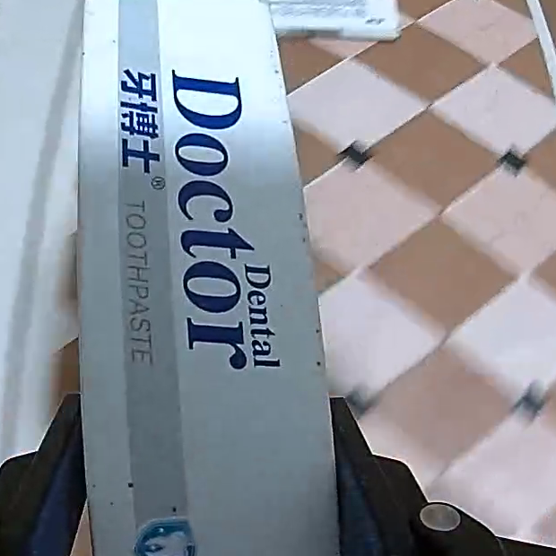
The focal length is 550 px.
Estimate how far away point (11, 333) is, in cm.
25.2
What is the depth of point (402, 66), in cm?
24.8
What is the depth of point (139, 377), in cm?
10.0
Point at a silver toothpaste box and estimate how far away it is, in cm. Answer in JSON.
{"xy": [199, 349], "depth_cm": 10.2}
